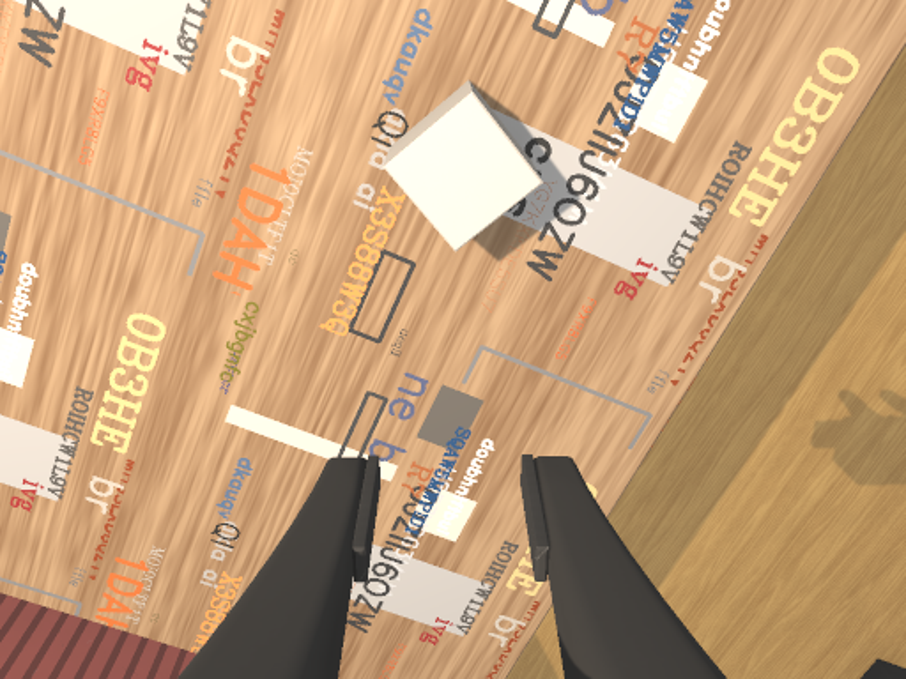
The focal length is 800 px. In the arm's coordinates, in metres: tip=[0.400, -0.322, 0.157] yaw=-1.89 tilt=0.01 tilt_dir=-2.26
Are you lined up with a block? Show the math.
Block: at (462, 167)
Where the gripper would land: (444, 146)
Error right in the picture: about 0.008 m
Error up in the picture: about -0.008 m
Picture right, in the arm's axes = (cos(yaw), sin(yaw)) = (cos(-1.89), sin(-1.89)) = (-0.314, -0.949)
Picture up, in the arm's axes = (-sin(yaw), cos(yaw)) = (0.949, -0.314)
Move = error right * picture right + error up * picture up = 0.008 * (-0.314, -0.949) + (-0.008) * (0.949, -0.314) = (-0.010, -0.005) m
New position = tip + move = (0.400, -0.322) + (-0.010, -0.005) = (0.390, -0.327) m
Length of the move = sqrt((-0.010)^2 + (-0.005)^2) = 0.011 m
Lined up (within 0.02 m)? 0.011 < 0.02, so yes
